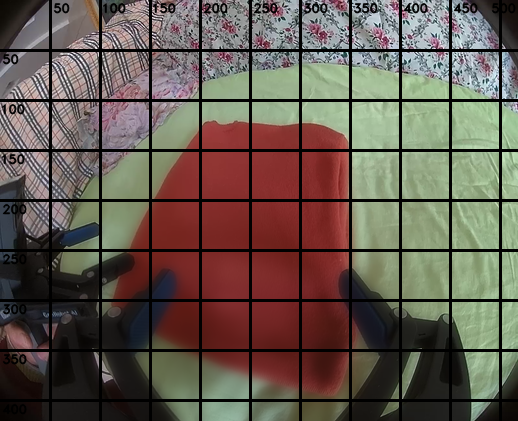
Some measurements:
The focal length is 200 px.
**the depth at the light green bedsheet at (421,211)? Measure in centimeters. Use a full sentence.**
The camera sees the light green bedsheet at (421,211) at a depth of 15.6 cm.

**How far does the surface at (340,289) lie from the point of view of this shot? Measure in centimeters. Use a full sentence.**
Measured from the camera, the surface at (340,289) is 10.3 cm away.

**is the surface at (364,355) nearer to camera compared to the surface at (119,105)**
yep

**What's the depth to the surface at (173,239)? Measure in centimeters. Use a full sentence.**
The distance between the lens and the surface at (173,239) is 18.3 cm.

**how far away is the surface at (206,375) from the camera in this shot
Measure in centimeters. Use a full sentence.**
The depth of the surface at (206,375) is 12.8 cm.

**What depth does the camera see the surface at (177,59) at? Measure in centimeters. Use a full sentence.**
The camera depth at the surface at (177,59) is 49.3 cm.

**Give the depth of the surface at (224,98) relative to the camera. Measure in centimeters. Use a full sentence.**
By my estimate, the surface at (224,98) is 43.1 cm from the camera.

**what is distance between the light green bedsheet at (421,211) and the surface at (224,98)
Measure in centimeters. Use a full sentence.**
Between the light green bedsheet at (421,211) and the surface at (224,98), the distance is 46.7 cm.

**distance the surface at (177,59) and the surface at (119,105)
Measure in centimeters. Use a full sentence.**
The vector from the surface at (177,59) to the surface at (119,105) has a length of 25.3 cm.

